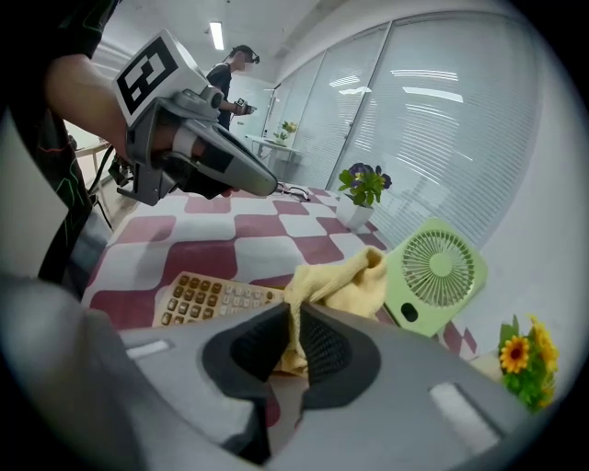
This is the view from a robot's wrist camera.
[request] How far from the camera would you say the table at column 213, row 244 is? A rough figure will do. Use a full sentence.
[reply] The table at column 213, row 244 is at a depth of 0.17 m.
[request] Distance of the calculator at column 216, row 299 from the lens? A rough figure will do. Use a full sentence.
[reply] Seen from the camera, the calculator at column 216, row 299 lies at a depth of 0.10 m.
[request] Tell me: the yellow cloth at column 336, row 285 or point column 207, row 268, which is nearer the camera? Use a full sentence.
[reply] Between point column 207, row 268 and the yellow cloth at column 336, row 285, the nearer to the camera turns out to be the yellow cloth at column 336, row 285.
